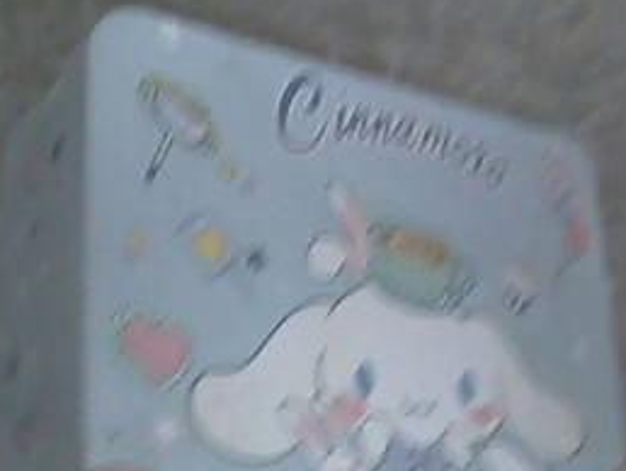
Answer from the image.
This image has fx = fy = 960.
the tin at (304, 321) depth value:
0.226 m
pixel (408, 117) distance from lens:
0.265 m
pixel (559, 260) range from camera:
0.288 m
